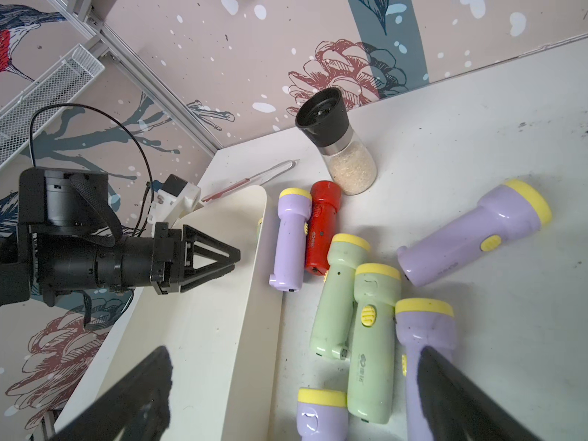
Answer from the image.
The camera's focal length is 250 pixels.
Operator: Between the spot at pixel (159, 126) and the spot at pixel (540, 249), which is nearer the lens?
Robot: the spot at pixel (540, 249)
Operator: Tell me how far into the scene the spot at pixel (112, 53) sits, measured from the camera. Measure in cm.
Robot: 60.1cm
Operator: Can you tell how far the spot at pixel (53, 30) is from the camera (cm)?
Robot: 53.8cm
